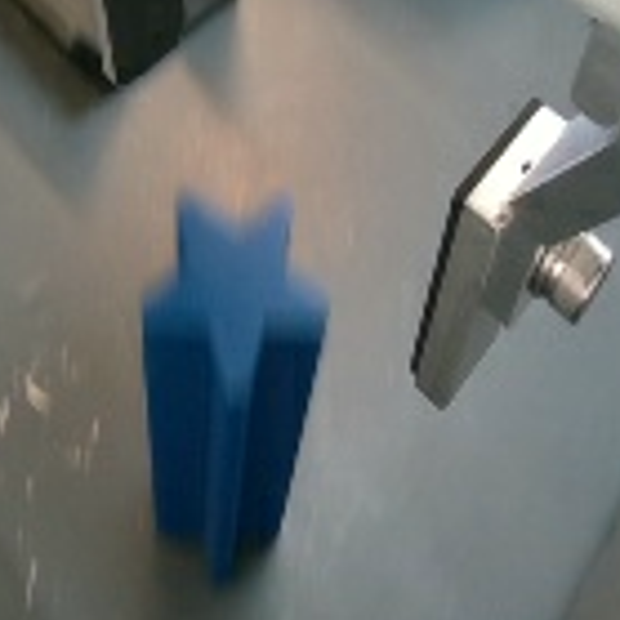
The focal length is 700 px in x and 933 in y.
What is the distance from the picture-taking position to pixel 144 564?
23.0cm

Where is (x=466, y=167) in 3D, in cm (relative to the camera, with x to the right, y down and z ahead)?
(7.2, -5.0, 33.2)

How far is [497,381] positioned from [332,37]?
161 mm

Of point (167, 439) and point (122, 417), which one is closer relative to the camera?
point (167, 439)

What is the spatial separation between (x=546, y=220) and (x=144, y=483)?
17.6cm

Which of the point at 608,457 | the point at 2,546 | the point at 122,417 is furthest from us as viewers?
the point at 608,457

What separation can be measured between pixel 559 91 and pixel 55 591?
0.971 ft

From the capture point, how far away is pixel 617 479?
27.1 centimetres

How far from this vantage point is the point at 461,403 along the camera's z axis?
0.275 m

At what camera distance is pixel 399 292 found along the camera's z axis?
295 millimetres

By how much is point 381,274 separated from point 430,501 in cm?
7.7

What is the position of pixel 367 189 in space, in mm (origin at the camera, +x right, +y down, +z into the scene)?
(25, -41, 318)

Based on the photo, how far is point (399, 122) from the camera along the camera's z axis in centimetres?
33.9

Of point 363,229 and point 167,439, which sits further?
point 363,229

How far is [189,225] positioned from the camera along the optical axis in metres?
0.166

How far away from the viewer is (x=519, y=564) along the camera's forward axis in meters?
0.250

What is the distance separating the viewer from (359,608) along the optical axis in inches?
9.26

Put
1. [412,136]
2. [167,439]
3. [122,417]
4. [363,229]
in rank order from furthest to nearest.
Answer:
1. [412,136]
2. [363,229]
3. [122,417]
4. [167,439]

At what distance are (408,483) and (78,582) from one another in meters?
0.119

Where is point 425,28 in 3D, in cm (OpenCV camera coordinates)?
(6.0, -11.1, 37.3)

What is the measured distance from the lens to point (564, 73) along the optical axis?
37.1 cm

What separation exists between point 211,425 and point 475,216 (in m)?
0.089

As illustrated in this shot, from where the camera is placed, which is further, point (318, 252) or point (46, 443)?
point (318, 252)
